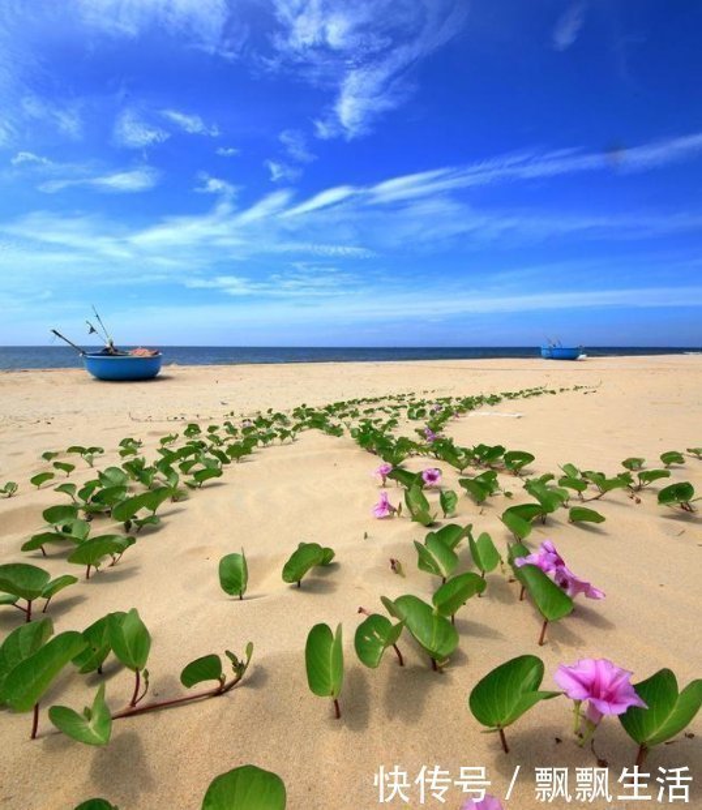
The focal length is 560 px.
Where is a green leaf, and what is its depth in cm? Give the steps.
Location: (509, 691)
Edges: (475, 718), (543, 665)
Size in the image = sqrt((543 - 475)^2 + (718 - 665)^2) = 86 px
Physical size ≈ 5.3 cm
Depth = focal length * physical size / size in the image = 560 * 5.3 / 86 = 34.5 cm
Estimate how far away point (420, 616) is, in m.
0.42
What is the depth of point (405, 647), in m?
0.44
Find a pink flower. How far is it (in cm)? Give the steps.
Location: (598, 688)
Edges: (556, 671), (647, 707)
Size in the image = sqrt((647 - 556)^2 + (707 - 671)^2) = 98 px
Physical size ≈ 5.8 cm
Depth = focal length * physical size / size in the image = 560 * 5.8 / 98 = 33.1 cm
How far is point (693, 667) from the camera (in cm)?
42.5
